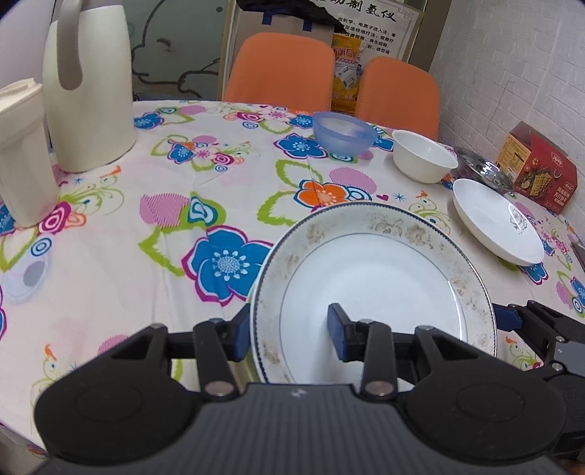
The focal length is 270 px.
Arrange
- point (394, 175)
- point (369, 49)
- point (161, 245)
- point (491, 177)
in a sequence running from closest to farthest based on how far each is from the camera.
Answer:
point (161, 245) < point (394, 175) < point (491, 177) < point (369, 49)

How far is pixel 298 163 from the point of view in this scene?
0.34m

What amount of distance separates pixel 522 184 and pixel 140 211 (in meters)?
0.74

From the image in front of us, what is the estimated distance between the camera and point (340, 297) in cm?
17.0

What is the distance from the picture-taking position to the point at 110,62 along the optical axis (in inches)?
7.76

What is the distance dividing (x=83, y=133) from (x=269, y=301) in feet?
0.99

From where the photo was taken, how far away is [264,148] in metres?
0.36

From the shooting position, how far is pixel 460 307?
0.17 meters

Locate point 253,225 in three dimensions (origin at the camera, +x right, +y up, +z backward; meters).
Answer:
(-0.045, 0.016, -0.247)

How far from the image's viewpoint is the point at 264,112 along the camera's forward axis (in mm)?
466

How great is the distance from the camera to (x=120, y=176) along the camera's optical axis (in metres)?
0.26

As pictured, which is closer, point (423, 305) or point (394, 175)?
point (423, 305)

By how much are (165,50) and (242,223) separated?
1469mm

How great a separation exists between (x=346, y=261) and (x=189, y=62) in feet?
4.95

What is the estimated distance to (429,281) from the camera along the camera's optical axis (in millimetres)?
185

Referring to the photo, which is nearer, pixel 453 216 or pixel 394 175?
pixel 453 216

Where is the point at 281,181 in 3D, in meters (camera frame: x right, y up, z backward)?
(-0.024, 0.071, -0.308)
